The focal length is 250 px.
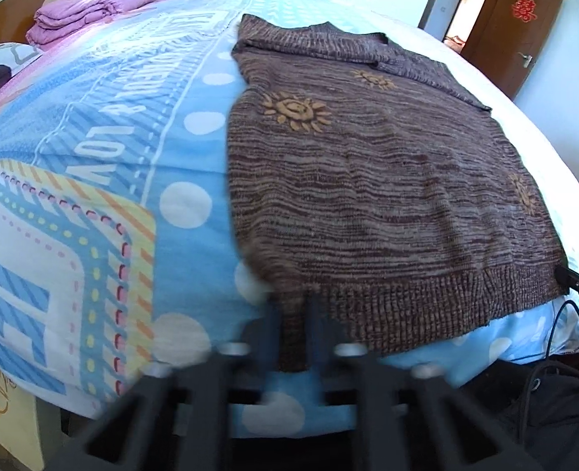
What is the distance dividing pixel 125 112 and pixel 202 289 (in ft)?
0.536

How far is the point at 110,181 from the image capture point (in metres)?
0.126

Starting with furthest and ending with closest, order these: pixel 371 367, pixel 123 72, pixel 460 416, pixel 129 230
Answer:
pixel 123 72 → pixel 129 230 → pixel 371 367 → pixel 460 416

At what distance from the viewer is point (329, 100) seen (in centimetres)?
20.0

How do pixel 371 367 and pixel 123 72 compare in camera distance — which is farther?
pixel 123 72

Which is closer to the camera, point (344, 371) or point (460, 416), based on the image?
point (460, 416)

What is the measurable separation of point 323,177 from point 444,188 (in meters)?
0.100

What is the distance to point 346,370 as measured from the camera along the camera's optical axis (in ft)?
0.234

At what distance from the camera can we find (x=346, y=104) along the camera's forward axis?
0.651 feet

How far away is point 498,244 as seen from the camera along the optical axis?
154mm

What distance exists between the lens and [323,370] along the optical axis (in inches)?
2.78

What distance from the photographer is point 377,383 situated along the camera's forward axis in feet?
0.199

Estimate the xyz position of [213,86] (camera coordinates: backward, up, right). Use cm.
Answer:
(-19.0, 13.3, -6.8)

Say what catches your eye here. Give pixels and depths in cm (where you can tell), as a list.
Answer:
- brown door [517, 26]
- brown knitted sweater [373, 187]: 15.4 cm

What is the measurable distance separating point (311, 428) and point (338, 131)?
19.1cm

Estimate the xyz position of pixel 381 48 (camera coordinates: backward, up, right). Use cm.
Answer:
(-31.8, 31.6, 15.5)

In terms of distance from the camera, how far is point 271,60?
9.05 inches

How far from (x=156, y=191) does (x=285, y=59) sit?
226mm
